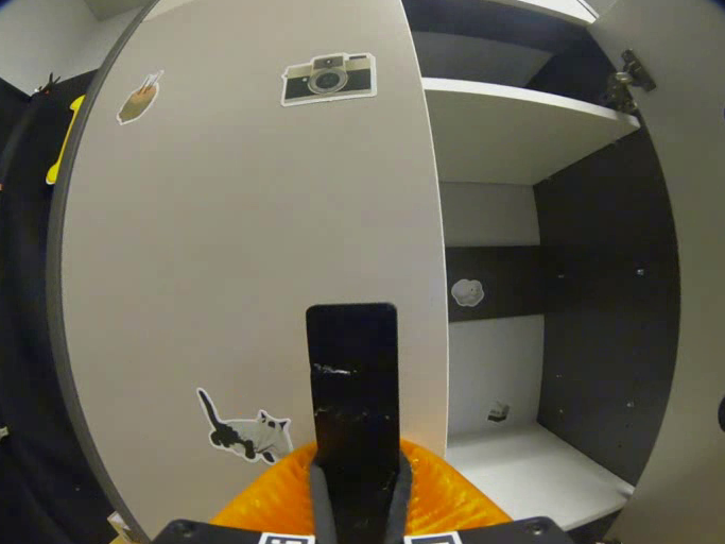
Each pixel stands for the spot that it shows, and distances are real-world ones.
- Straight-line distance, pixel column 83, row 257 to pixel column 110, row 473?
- 18.5 cm.
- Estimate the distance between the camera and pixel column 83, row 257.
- 17.0 cm.
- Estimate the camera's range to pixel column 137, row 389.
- 16.6 cm.
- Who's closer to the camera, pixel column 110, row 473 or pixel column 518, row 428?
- Pixel column 110, row 473.
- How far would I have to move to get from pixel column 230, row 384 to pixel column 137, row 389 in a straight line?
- 6.9 cm.
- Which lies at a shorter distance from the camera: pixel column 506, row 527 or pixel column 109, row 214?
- Pixel column 506, row 527.
